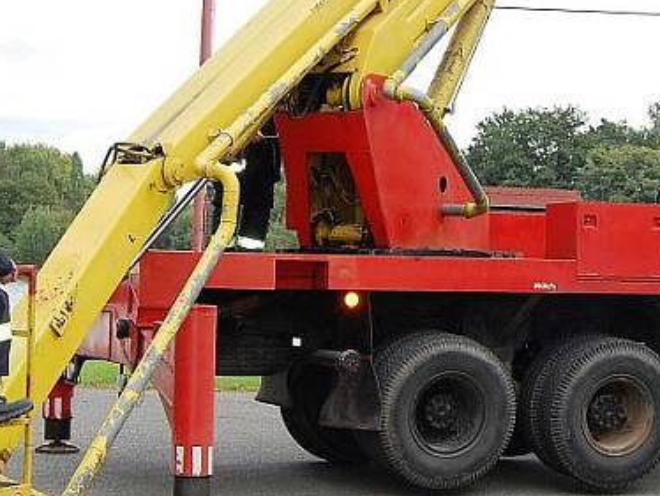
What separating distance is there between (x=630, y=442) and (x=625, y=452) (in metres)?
0.12

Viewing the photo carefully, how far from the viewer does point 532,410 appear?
11242 mm

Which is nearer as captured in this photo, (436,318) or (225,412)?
(436,318)

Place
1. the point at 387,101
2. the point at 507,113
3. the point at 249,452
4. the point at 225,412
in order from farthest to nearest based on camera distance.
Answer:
the point at 507,113 > the point at 225,412 > the point at 249,452 > the point at 387,101

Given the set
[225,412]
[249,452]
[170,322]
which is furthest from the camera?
[225,412]

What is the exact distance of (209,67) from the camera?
423 inches

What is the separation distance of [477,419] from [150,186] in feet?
9.03

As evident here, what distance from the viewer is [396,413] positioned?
10.5m

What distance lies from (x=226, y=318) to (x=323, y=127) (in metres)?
1.44

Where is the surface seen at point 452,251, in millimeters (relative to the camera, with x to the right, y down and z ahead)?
(832, 24, 11112)

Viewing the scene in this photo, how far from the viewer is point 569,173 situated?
45.1m

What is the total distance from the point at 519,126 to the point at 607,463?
34.3m

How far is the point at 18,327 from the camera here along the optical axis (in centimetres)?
937

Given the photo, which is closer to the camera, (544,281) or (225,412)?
(544,281)

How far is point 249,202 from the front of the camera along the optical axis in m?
11.6

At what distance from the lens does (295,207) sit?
11572 millimetres

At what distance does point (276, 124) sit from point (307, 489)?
251cm

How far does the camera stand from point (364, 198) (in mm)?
10901

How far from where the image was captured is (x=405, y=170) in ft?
35.9

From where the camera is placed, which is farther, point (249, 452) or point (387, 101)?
point (249, 452)

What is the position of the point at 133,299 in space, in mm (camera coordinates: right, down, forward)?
(-1240, 321, 10400)

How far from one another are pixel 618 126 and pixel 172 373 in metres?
43.4

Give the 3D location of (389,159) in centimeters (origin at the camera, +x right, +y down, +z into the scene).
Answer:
(39, -59, 1087)
